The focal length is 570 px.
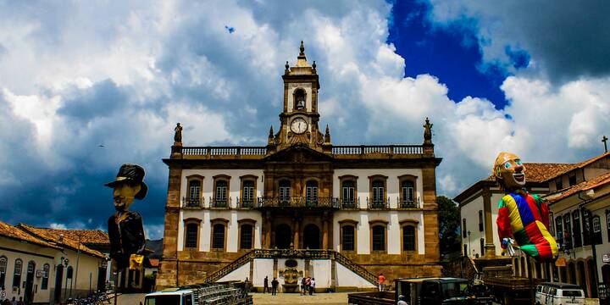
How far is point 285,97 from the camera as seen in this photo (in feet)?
137

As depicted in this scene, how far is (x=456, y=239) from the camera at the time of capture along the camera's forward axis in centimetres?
6091

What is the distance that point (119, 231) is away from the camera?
1209 cm

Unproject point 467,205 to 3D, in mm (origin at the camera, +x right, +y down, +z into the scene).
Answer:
(13140, 4289, 46094)

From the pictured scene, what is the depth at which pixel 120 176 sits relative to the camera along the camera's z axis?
12.5m

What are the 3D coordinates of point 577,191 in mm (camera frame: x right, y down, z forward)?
(13124, 1898, 27422)

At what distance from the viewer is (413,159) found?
39406 mm

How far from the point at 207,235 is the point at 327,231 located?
8.30 m

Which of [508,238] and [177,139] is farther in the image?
[177,139]

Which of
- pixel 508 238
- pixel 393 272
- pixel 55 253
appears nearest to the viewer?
pixel 508 238

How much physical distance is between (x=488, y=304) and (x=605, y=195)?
27.0 ft

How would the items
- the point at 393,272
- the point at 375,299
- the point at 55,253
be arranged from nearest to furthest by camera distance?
the point at 375,299, the point at 55,253, the point at 393,272

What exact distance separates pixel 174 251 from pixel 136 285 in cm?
654

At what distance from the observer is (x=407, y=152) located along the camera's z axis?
3994cm

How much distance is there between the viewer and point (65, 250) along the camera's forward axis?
33188mm

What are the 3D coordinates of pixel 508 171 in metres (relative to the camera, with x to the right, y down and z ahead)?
(4.32, 0.40, 12.05)

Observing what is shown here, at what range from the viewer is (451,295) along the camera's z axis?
18328 mm

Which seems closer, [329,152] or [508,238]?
[508,238]

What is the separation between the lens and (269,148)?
133 feet

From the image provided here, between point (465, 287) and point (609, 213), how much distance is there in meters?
10.9

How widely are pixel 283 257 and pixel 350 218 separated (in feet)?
20.5

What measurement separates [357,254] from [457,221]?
25.5 meters

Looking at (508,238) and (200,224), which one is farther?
(200,224)
